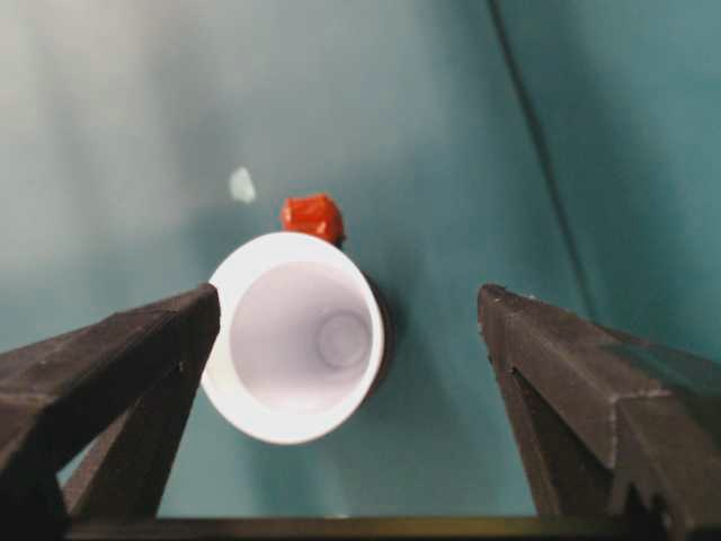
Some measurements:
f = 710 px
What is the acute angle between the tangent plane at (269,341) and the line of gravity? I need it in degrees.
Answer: 22 deg
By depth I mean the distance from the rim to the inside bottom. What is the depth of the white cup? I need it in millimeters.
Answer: 82 millimeters
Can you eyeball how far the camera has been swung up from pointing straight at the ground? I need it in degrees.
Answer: 7 deg
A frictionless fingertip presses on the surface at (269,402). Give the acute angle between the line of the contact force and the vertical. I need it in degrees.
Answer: 70 deg
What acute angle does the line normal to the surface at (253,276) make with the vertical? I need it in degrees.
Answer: 69 deg
